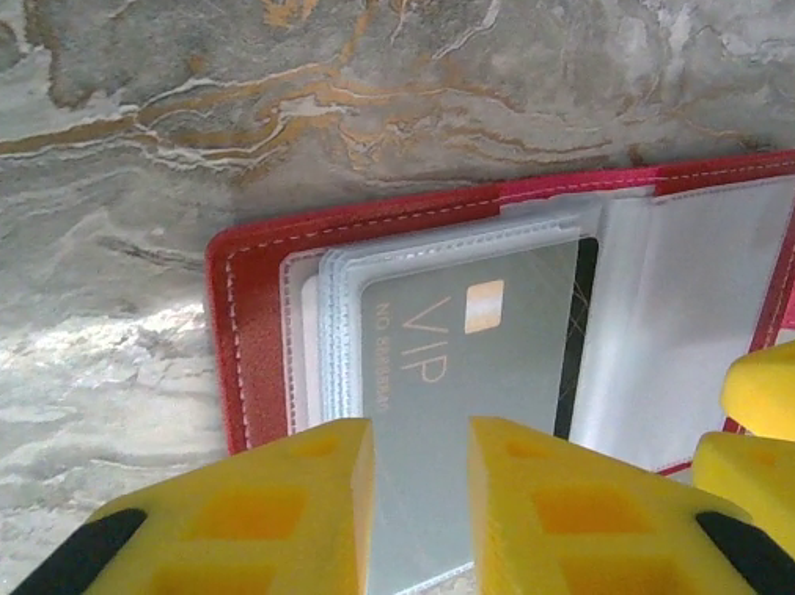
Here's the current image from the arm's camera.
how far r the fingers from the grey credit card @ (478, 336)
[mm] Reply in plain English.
The gap between the jaw tips and the grey credit card @ (478, 336) is about 38 millimetres.

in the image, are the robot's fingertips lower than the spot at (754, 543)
No.

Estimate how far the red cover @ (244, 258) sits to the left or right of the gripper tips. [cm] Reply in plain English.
The TCP must translate sideways to align with the red cover @ (244, 258), by 3.1 centimetres to the left.

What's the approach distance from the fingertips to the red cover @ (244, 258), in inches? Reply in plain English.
Projected onto the approach axis, the distance from the fingertips to the red cover @ (244, 258) comes to 1.0 inches.

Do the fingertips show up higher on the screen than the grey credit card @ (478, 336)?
No.

